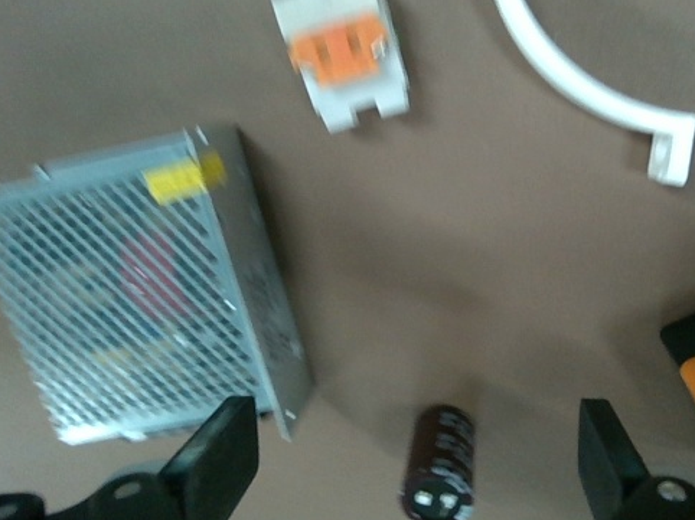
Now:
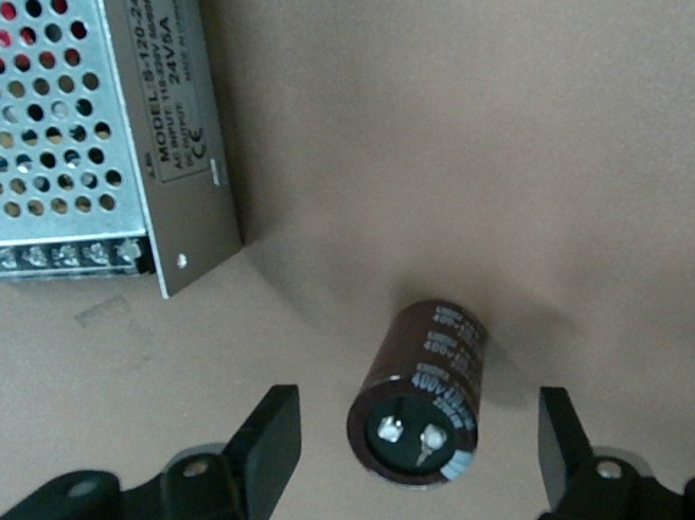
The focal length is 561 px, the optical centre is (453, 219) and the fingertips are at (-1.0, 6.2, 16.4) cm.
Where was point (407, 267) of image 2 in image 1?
[419, 383]
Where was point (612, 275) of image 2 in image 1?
[547, 373]
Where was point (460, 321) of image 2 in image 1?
[456, 421]
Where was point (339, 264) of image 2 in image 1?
[377, 388]
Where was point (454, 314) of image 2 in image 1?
[452, 416]
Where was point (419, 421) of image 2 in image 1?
[438, 491]
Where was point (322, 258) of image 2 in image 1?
[366, 387]
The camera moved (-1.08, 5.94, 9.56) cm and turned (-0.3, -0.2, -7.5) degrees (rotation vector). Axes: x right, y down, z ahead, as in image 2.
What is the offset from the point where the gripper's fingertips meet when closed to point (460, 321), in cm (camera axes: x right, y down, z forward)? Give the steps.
Same point in image 1: (456, 421)
Lens distortion: small
Corrected for the turn = (456, 421) rotated by (0.3, 0.2, 7.5) degrees = (432, 416)
Disparity in y = 416 - 321 = 95 px
Pixels from centre = 416 - 219 = 197 px
Depth = (focal length * move down - pixels from centre * move ahead) / disparity = (561 * 5.94 - 197 * 9.56) / 95 = (3332.34 - 1883.32) / 95 = 1449.02 / 95 = 15.3 cm
Right of the camera = (x - centre x) * depth / focal length = (460 - 453) * 15.3 / 561 = 0.2 cm
Down from the camera = (y - centre y) * depth / focal length = (321 - 219) * 15.3 / 561 = 2.8 cm
Offset = (right, down, depth) - fingertips = (0.2, 2.8, 15.3) - (-1.0, 6.2, 16.4) = (1.2, -3.4, -1.1) cm
Is that point where the fingertips would close? no
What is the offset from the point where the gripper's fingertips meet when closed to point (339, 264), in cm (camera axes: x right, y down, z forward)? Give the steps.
Same point in image 1: (377, 388)
Lens distortion: small
Corrected for the turn = (377, 388) rotated by (0.3, 0.2, 7.5) degrees = (358, 374)
Disparity in y = 374 - 264 = 110 px
Pixels from centre = 374 - 219 = 155 px
Depth = (focal length * move down - pixels from centre * move ahead) / disparity = (561 * 5.94 - 155 * 9.56) / 110 = (3332.34 - 1481.8) / 110 = 1850.54 / 110 = 16.8 cm
Right of the camera = (x - centre x) * depth / focal length = (339 - 453) * 16.8 / 561 = -3.4 cm
Down from the camera = (y - centre y) * depth / focal length = (264 - 219) * 16.8 / 561 = 1.3 cm
Offset = (right, down, depth) - fingertips = (-3.4, 1.3, 16.8) - (-1.0, 6.2, 16.4) = (-2.4, -4.9, 0.4) cm
Is that point where the fingertips would close? no
